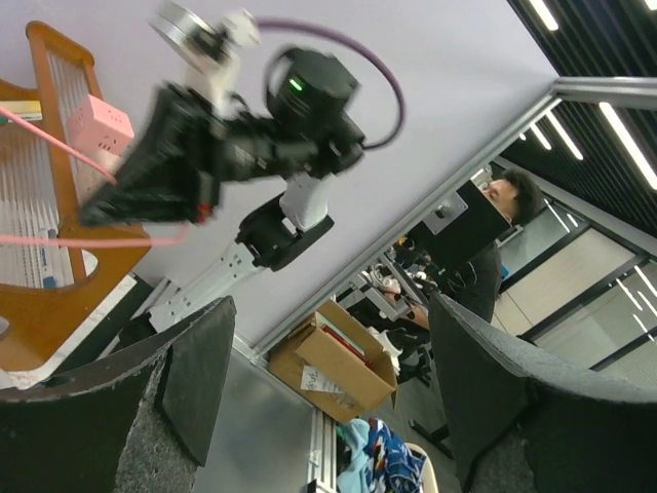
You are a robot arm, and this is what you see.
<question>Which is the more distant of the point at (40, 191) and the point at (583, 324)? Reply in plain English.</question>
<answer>The point at (583, 324) lies farther out.</answer>
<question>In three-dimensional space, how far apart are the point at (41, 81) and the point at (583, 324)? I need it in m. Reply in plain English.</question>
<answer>Best guess: 4.94 m.</answer>
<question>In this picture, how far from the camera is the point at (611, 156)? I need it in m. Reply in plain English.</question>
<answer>I'd say 3.80 m.</answer>
